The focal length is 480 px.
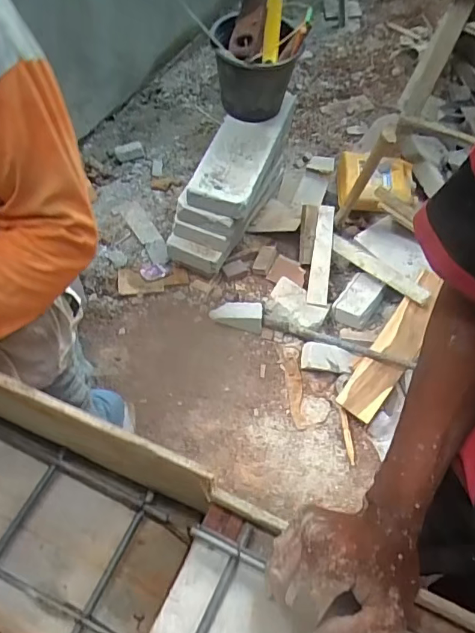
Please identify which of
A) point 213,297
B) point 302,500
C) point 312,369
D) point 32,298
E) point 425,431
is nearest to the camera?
point 425,431

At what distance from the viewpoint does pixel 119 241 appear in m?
1.877

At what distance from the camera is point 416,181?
6.870 feet

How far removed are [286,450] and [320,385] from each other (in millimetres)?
244

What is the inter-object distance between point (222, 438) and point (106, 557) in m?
0.907

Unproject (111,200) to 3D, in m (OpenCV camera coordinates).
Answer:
(-0.530, -0.487, 2.014)

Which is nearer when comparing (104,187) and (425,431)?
(425,431)

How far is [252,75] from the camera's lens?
176.5 centimetres

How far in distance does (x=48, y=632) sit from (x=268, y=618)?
0.255 metres

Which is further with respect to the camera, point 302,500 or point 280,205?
point 280,205

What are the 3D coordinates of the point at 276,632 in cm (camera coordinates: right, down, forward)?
(3.5, 28.4, 42.9)

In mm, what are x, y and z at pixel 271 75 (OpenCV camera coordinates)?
(136, -962, 1912)

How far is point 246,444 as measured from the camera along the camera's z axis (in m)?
1.454

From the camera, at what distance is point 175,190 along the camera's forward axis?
211.5 cm

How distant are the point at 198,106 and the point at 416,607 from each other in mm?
2659

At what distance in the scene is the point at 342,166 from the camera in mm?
2064

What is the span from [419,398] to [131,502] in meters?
0.346

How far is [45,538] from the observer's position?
568mm

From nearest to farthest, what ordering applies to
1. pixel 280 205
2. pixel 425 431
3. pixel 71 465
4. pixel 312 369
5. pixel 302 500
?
1. pixel 425 431
2. pixel 71 465
3. pixel 302 500
4. pixel 312 369
5. pixel 280 205

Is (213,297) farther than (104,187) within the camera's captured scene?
No

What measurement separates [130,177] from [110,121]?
15.73 inches

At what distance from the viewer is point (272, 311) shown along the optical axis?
166.1cm

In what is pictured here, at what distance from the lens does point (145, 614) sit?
0.528 metres
